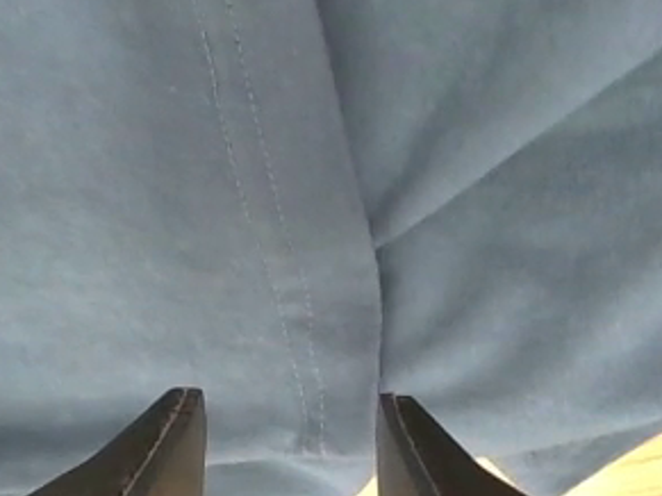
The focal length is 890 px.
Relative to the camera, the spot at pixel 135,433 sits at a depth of 4.5 inches.
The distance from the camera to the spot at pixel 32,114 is 7.1 inches.
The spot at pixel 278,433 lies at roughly 8.0 inches from the camera.
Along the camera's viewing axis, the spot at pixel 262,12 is 6.7 inches out.
